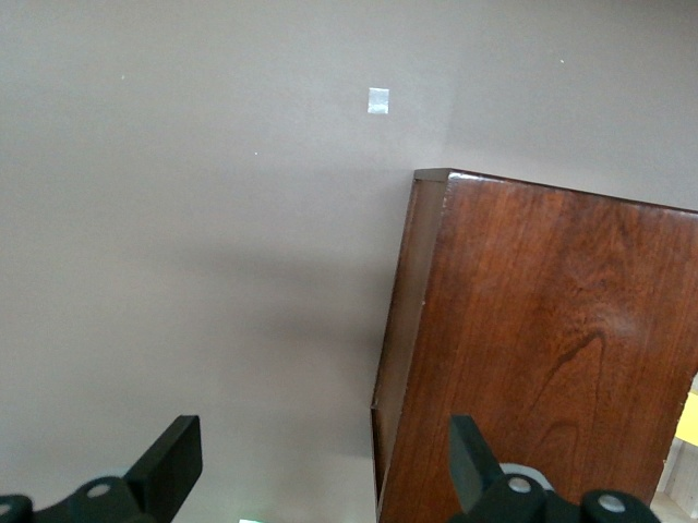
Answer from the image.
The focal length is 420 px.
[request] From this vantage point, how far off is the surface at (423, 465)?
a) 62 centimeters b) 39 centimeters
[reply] b
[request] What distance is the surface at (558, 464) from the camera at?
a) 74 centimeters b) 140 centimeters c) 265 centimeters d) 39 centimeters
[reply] d
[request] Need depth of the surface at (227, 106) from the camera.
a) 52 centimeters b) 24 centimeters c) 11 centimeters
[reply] a
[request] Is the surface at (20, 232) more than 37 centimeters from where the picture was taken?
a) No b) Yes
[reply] b
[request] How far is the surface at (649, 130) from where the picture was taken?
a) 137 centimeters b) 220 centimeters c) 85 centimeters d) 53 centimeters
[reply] d
